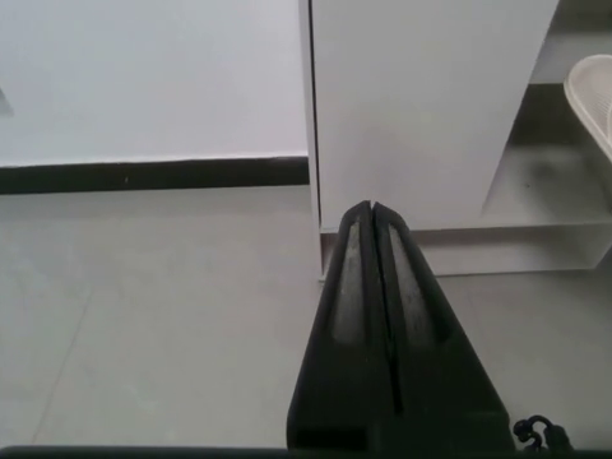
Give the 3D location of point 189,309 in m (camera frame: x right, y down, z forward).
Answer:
(-0.210, 0.144, 0.762)

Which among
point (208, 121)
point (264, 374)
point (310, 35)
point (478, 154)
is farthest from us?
point (208, 121)

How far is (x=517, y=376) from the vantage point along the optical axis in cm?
65.6

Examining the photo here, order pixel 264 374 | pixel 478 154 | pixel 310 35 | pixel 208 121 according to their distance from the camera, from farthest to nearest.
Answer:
pixel 208 121
pixel 264 374
pixel 478 154
pixel 310 35

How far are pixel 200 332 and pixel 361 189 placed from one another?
0.379 metres

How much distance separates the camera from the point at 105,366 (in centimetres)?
70.4

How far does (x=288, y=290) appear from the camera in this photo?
2.548 feet

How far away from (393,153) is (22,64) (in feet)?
2.222

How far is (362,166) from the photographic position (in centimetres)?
57.0

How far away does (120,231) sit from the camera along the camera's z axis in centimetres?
88.1

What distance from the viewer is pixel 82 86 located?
2.590 ft

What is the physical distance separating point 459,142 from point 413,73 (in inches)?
4.93

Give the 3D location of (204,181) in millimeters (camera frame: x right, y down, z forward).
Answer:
(-221, -105, 929)

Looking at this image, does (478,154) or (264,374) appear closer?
(478,154)

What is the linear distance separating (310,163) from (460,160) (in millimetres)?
211

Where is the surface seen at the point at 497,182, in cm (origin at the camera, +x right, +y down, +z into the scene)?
(34.1, -8.3, 71.2)

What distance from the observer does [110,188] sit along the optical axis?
93.4cm

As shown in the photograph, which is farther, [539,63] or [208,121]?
[208,121]

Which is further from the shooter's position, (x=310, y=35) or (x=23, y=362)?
(x=23, y=362)

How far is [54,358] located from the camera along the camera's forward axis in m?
0.719

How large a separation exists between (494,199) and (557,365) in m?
0.303

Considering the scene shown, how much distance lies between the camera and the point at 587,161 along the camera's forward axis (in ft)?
2.410

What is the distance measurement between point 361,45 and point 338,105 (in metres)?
0.075
